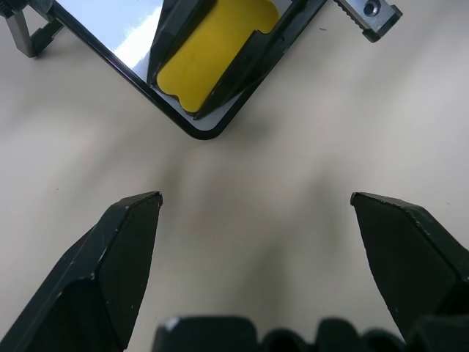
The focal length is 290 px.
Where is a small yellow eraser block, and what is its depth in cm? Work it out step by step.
Pixel: (189, 76)
Edge pixels: (196, 28), (232, 60)
Apparent size = sqrt((232 - 196)^2 + (60 - 28)^2) = 48 px
Actual size: about 1.9 cm
Distance from the camera = focal length * actual size / apparent size = 290 * 1.9 / 48 = 11.5 cm
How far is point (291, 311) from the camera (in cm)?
12.2
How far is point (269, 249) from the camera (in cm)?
13.3
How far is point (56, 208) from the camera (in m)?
0.145
